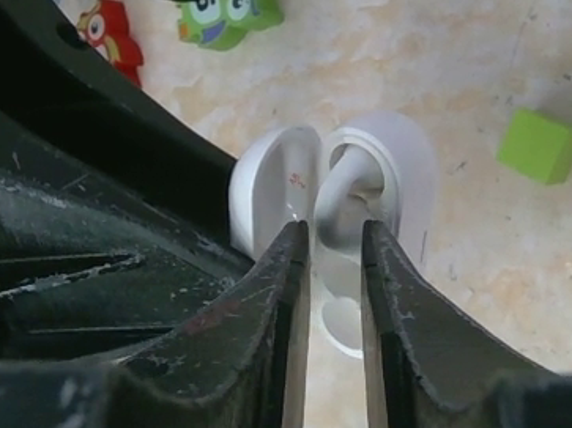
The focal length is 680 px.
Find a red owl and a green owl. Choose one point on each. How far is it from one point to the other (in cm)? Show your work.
Red owl: at (106, 29), depth ≈ 46.0 cm
Green owl: at (235, 8), depth ≈ 39.1 cm
Gap in the image plane ≈ 10.0 cm
Depth gap = 46.0 − 39.1 = 6.9 cm
Straight-line distance = √(gap in the image plane² + depth gap²) = √(10.0² + 6.9²) = 12.1 cm
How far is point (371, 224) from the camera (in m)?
0.143
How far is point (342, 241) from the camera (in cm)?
15.7
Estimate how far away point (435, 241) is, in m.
0.337
